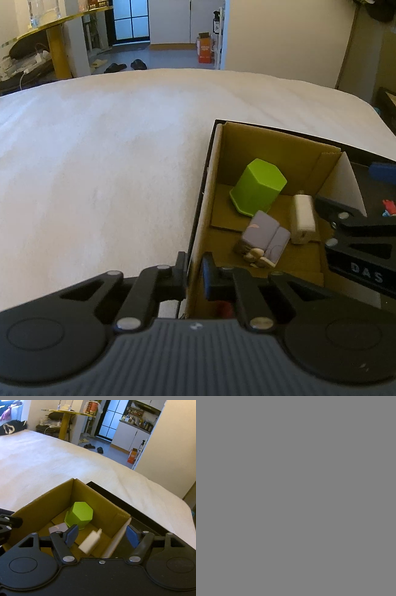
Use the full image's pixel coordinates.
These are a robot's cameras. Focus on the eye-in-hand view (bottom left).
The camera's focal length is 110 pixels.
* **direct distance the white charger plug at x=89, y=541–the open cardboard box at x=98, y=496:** 0.092 m.
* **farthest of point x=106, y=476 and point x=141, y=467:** Point x=141, y=467.
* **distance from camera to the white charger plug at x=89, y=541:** 0.206 m.
